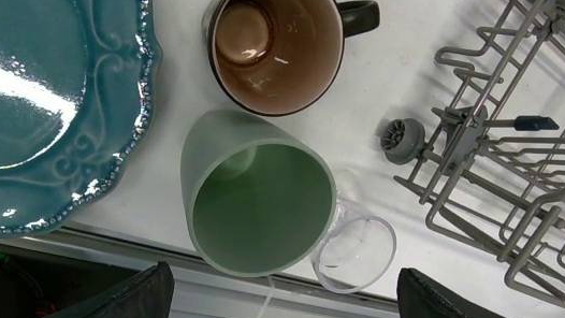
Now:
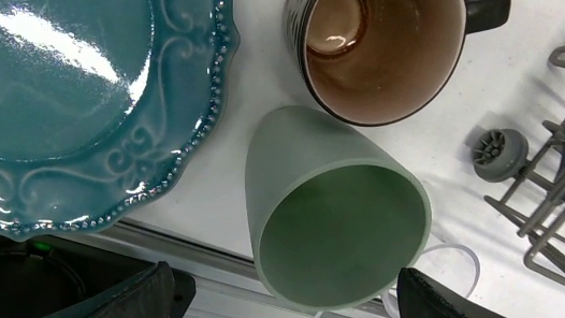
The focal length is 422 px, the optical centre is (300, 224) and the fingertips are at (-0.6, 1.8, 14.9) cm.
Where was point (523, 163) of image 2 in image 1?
[422, 146]
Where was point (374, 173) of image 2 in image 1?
[281, 152]
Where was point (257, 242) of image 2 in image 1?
[191, 223]
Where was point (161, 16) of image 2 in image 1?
[93, 38]
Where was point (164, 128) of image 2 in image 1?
[104, 134]
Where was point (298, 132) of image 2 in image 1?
[219, 126]
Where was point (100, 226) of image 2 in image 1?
[52, 226]
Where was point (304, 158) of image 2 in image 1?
[223, 144]
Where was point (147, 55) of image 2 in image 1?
[83, 72]
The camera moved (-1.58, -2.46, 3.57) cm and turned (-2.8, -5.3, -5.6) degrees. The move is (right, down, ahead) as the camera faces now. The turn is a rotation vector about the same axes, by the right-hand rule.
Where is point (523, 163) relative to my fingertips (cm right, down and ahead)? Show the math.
Same point in image 1: (422, 146)
Lens distortion: small
With the camera's turn undone = (422, 146) rotated by (2.8, 5.3, 5.6) degrees = (475, 136)
Shift in x = 475 - 523 = -48 px
Pixels from centre = 475 - 300 = 175 px
Depth = (focal length × move right - pixels from centre × move ahead) / shift = (422 × (-1.58) - 175 × 3.57) / (-48) = (-666.76 - 624.75) / (-48) = -1291.51 / (-48) = 26.9 cm
Right of the camera ≈ 14.4 cm
Down from the camera ≈ -3.9 cm
From the fingertips = (right, down, depth) - fingertips = (14.4, -3.9, 26.9) - (-0.6, 1.8, 14.9) = (15.0, -5.7, 12.0) cm
Would the fingertips close on that exact spot? no
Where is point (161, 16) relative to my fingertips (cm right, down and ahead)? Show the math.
Same point in image 1: (93, 38)
Lens distortion: small
With the camera's turn undone = (93, 38) rotated by (2.8, 5.3, 5.6) degrees = (155, 3)
Shift in y = 3 - 16 = -13 px
Pixels from centre = 3 - 224 = -221 px
Depth = (focal length × move down - pixels from centre × move ahead) / shift = (422 × (-2.46) - (-221) × 3.57) / (-13) = (-1038.12 - (-788.97)) / (-13) = -249.15 / (-13) = 19.2 cm
Right of the camera = (x - centre x) × depth / focal length = (161 - 300) × 19.2 / 422 = -6.3 cm
Down from the camera = (y - centre y) × depth / focal length = (16 - 224) × 19.2 / 422 = -9.5 cm
From the fingertips = (right, down, depth) - fingertips = (-6.3, -9.5, 19.2) - (-0.6, 1.8, 14.9) = (-5.7, -11.3, 4.3) cm
Would the fingertips close on that exact spot? no
